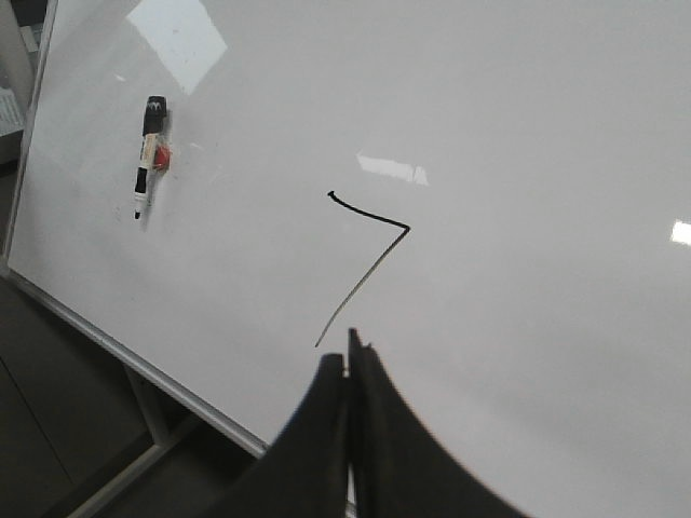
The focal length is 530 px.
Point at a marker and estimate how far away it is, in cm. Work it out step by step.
Position in the image: (154, 113)
Endpoints: (135, 217), (159, 96)
Span in the image = √((159 - 135)² + (217 - 96)²) = 123 px
Physical span ≈ 14.5 cm
Depth = focal length × physical span / span in the image = 530 × 14.5 / 123 = 62.5 cm
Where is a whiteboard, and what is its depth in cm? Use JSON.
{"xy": [519, 130], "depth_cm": 39.3}
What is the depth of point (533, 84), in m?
0.389
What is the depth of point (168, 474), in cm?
130.5
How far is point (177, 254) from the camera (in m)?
0.604
